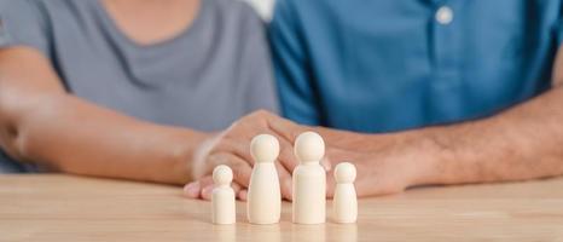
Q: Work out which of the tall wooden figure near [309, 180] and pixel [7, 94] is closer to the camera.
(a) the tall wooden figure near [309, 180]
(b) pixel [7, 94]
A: a
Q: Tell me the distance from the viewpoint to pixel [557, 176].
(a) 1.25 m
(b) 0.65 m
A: a
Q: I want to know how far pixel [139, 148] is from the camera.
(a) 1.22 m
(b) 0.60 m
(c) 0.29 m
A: a
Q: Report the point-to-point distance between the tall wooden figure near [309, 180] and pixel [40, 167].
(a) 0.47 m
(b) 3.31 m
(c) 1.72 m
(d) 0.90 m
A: a
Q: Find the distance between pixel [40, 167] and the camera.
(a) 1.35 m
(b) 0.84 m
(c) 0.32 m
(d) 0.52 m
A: a
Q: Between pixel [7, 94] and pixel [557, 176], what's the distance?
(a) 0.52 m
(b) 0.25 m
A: a
